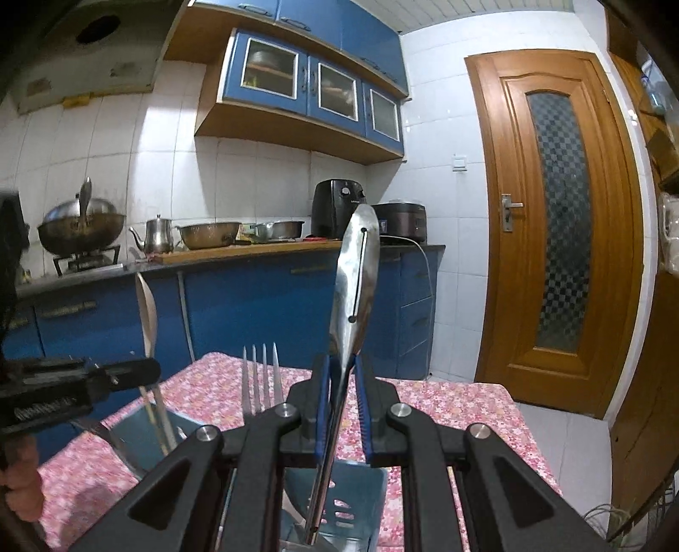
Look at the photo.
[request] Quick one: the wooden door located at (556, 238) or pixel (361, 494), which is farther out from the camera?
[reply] Between the wooden door located at (556, 238) and pixel (361, 494), the one that lies farther from the camera is the wooden door located at (556, 238).
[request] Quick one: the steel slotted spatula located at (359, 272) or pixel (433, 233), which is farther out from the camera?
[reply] Between the steel slotted spatula located at (359, 272) and pixel (433, 233), the one that lies farther from the camera is pixel (433, 233).
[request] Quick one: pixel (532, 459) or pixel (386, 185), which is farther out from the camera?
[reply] Between pixel (532, 459) and pixel (386, 185), the one that lies farther from the camera is pixel (386, 185).
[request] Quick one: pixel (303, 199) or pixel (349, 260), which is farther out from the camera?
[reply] Between pixel (303, 199) and pixel (349, 260), the one that lies farther from the camera is pixel (303, 199).
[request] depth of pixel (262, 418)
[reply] Pixel (262, 418) lies at roughly 73 millimetres from the camera.
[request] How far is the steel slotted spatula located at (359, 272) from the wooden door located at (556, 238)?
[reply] The straight-line distance between the steel slotted spatula located at (359, 272) and the wooden door located at (556, 238) is 1248 millimetres.
